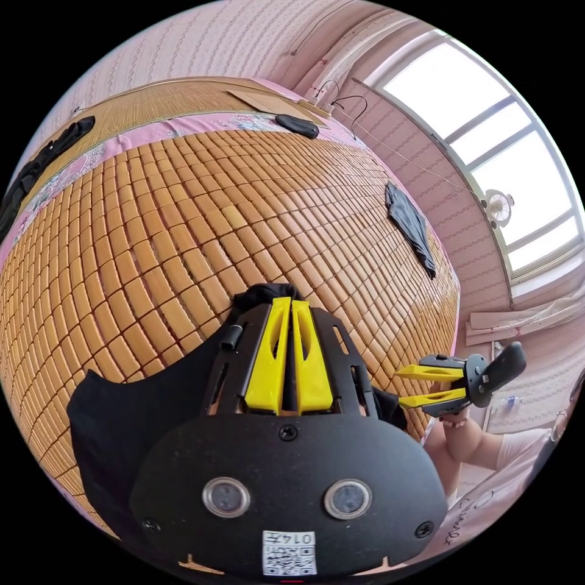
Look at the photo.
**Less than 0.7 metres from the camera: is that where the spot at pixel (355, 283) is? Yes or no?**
yes

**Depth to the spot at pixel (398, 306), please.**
about 0.326 metres

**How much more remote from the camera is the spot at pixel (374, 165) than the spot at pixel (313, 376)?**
about 0.470 metres

